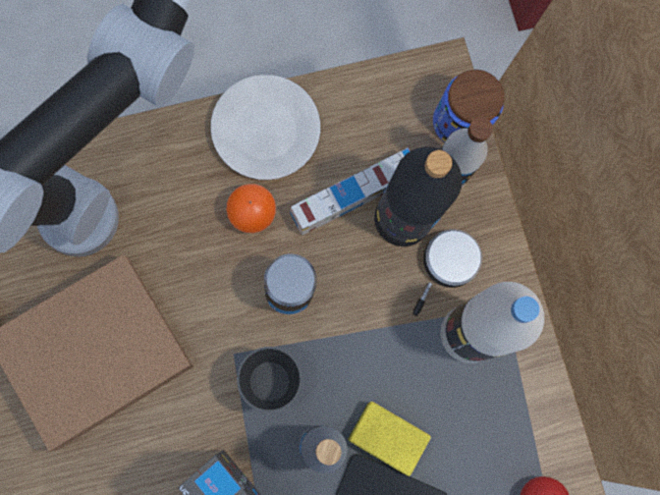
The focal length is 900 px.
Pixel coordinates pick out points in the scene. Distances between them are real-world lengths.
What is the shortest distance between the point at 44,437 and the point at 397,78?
759 mm

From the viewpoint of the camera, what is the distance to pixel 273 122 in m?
1.402

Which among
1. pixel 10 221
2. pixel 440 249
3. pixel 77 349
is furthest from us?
pixel 440 249

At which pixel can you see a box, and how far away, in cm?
[345,195], 134.2 cm

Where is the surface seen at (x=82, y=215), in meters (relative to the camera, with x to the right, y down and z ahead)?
(-0.332, -0.043, 1.195)

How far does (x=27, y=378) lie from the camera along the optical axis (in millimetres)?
1253

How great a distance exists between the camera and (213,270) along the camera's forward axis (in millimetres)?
1357

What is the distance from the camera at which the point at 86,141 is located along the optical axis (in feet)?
3.421

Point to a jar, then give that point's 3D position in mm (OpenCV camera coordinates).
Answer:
(467,102), at (199, -209, 1303)

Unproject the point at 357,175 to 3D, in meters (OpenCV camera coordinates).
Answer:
(0.040, -0.108, 1.349)

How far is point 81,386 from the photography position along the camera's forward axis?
125.6cm

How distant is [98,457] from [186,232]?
13.95 inches

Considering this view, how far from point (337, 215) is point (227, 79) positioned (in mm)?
1029

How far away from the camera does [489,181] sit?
1.411m

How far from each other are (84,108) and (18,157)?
3.80 inches

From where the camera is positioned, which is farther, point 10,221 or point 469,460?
point 469,460

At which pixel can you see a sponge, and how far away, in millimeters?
(389, 438), 1287 millimeters

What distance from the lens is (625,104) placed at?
1.279 m

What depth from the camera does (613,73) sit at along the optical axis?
1291 mm

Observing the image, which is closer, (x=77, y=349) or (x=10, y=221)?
(x=10, y=221)

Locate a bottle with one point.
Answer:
(493, 323)
